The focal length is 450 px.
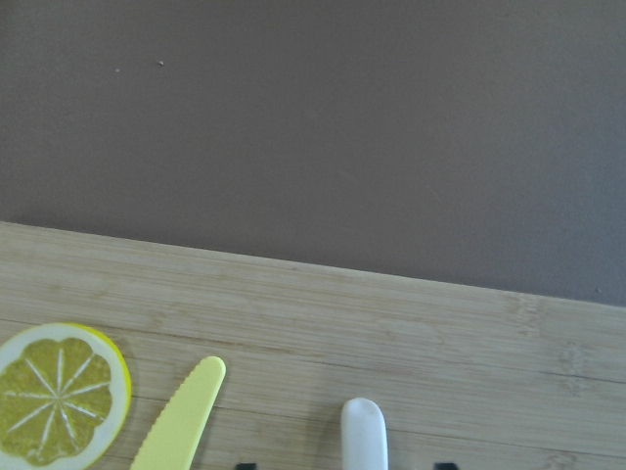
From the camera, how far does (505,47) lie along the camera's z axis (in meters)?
0.256

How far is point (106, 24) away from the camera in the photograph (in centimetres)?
24.0

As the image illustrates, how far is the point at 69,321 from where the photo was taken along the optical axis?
184 millimetres

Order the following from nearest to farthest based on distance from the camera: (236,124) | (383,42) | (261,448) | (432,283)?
(261,448), (432,283), (236,124), (383,42)

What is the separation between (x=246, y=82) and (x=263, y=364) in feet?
0.469

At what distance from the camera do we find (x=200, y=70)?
9.33 inches

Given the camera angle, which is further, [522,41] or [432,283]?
[522,41]

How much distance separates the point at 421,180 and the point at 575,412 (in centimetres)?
12.4

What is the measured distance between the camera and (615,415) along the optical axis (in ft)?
0.634

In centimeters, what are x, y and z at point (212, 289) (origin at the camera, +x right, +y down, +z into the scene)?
(-4.3, 2.2, 19.3)

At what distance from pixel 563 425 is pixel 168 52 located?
25.7 centimetres

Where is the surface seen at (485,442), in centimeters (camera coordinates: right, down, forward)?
(7.0, 8.3, 18.6)

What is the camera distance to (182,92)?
0.233 meters

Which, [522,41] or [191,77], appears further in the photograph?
[522,41]

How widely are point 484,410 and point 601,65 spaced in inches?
8.12

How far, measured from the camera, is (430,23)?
0.842 feet

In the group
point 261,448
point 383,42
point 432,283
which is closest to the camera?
point 261,448

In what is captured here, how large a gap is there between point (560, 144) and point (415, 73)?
0.086 m

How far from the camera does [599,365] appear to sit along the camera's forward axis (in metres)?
0.198

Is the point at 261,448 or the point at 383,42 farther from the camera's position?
the point at 383,42

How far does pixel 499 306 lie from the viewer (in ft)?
0.661

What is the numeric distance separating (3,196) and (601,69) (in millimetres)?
321

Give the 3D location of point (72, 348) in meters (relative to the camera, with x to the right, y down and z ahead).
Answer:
(-0.094, 0.043, 0.178)
